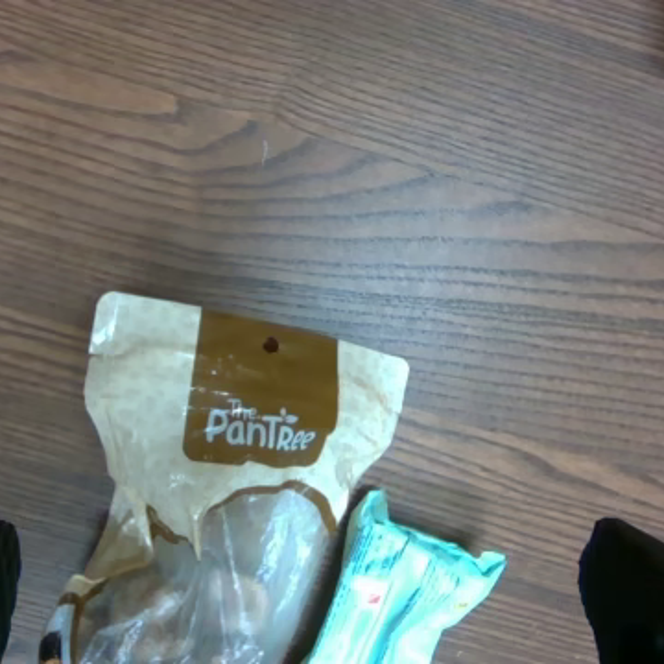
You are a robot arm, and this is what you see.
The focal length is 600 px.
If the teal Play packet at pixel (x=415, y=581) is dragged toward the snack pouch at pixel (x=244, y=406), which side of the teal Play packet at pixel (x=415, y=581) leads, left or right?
left
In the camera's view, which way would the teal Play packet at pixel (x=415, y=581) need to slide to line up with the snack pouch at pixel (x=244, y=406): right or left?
left
